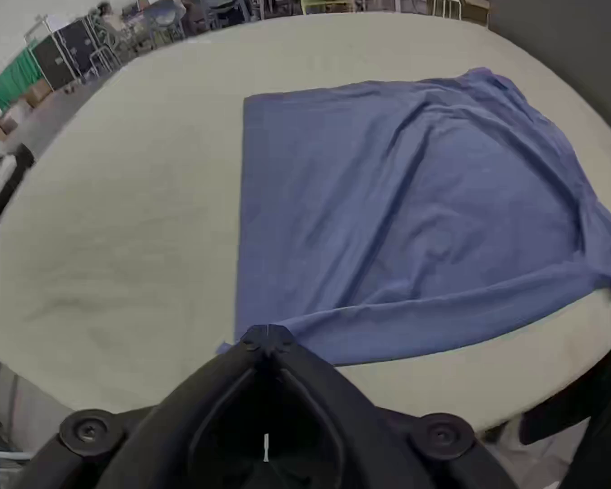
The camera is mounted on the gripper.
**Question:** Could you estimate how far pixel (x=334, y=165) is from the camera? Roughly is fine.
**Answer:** 34 cm.

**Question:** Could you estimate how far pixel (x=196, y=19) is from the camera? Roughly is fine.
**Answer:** 224 cm.

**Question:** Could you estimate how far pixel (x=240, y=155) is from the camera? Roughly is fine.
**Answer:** 37 cm.

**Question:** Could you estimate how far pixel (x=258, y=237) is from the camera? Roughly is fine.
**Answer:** 29 cm.

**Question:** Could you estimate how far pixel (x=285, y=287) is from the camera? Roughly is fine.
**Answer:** 26 cm.

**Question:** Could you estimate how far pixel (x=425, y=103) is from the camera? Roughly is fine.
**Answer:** 40 cm.

